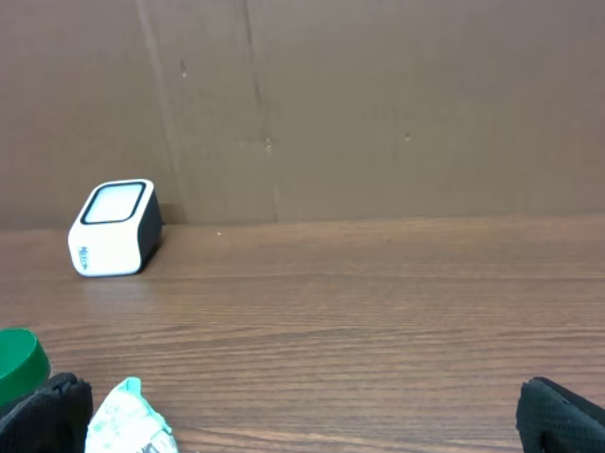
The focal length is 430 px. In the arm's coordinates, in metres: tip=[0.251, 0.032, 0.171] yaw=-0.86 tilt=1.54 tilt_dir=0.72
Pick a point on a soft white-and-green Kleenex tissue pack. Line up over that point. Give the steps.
Soft white-and-green Kleenex tissue pack: at (131, 445)
Going straight down, the gripper lands: below the image
Error right in the image ≈ -0.133 m
Error up in the image ≈ 0.117 m
Image right, in the arm's axes = (cos(yaw), sin(yaw)) = (cos(-0.86), sin(-0.86)) = (0.652, -0.758)
Image up, in the arm's axes = (-sin(yaw), cos(yaw)) = (0.758, 0.652)
Move = error right × image right + error up × image up = -0.133 × (0.652, -0.758) + 0.117 × (0.758, 0.652) = (0.002, 0.177) m
Goal = tip + move = (0.251, 0.032) + (0.002, 0.177) = (0.253, 0.209) m
Length of the move = √(0.002² + 0.177²) = 0.177 m
Lined up before moving (within 0.02 m)? 0.177 ≥ 0.02, so no
